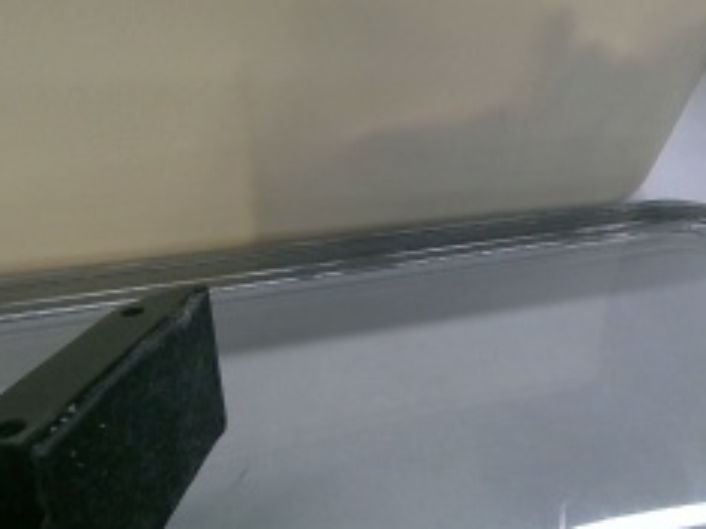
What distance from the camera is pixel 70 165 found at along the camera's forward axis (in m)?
0.126

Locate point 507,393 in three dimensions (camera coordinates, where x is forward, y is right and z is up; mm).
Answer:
(125, 30, -25)

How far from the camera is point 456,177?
147 mm

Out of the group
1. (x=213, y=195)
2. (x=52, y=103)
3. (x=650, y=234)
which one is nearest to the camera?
(x=52, y=103)

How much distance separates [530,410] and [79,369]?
0.268ft

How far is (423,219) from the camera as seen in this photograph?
0.155 m

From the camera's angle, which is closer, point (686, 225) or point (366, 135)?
point (366, 135)

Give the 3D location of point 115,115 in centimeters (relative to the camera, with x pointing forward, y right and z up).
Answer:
(12.0, -4.0, 2.5)

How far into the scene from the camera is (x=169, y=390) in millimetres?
80

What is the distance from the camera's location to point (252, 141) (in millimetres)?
129

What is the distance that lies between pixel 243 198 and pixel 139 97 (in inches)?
1.13

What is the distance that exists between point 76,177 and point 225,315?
0.037 metres

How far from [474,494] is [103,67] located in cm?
9.3

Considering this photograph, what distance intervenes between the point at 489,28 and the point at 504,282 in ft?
0.182

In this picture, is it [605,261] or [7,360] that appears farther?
[605,261]

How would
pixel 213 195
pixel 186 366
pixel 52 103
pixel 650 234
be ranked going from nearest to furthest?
pixel 186 366
pixel 52 103
pixel 213 195
pixel 650 234

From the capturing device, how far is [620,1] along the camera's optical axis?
0.402 feet

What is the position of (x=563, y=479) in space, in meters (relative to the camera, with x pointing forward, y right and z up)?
(0.110, 0.038, -0.039)

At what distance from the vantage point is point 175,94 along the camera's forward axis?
11.9 cm

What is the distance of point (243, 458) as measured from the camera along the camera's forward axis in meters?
0.113

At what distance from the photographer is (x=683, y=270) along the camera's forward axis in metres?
0.152

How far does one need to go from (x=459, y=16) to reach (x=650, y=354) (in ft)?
0.262

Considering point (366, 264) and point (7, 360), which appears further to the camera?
point (366, 264)
